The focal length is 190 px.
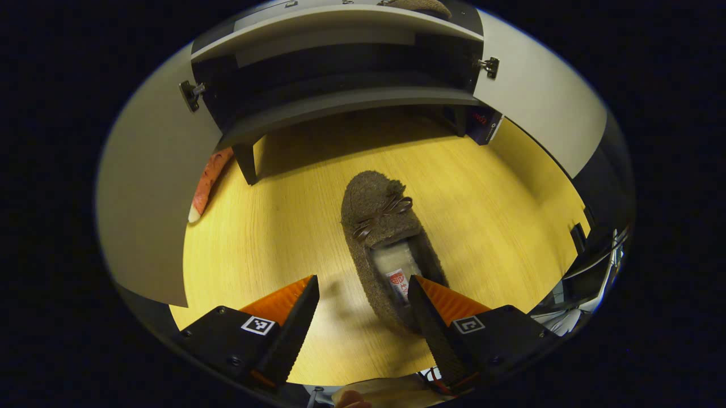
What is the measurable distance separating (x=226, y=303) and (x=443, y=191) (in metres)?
0.401

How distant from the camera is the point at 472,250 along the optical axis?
22.2cm

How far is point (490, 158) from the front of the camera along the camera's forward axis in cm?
32.2

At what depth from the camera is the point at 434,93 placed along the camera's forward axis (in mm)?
240

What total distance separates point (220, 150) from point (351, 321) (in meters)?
0.311

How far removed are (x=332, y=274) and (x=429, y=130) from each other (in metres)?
0.392

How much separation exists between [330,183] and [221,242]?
0.729 ft

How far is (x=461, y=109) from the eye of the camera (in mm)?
285

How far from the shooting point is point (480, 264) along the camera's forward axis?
0.210 m

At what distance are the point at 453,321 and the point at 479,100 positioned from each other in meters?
0.389

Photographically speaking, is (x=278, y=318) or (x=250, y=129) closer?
(x=278, y=318)

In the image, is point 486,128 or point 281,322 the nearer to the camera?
point 281,322

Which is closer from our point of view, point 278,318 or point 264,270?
point 278,318

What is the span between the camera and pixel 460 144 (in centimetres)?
34.1

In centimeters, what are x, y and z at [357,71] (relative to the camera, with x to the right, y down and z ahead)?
(-1.3, -35.1, 29.9)

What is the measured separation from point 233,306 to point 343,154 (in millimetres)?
348

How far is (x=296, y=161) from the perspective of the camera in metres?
0.318

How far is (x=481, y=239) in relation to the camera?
229mm

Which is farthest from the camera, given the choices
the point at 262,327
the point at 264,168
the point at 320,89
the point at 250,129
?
the point at 264,168

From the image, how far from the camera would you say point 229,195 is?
0.918ft

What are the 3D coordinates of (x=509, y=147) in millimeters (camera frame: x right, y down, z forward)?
(411, -195, 356)

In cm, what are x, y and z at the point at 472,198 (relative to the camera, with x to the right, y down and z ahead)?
(18.5, -1.8, 26.7)

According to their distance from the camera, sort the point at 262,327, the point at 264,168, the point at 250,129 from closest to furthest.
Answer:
the point at 262,327 < the point at 250,129 < the point at 264,168
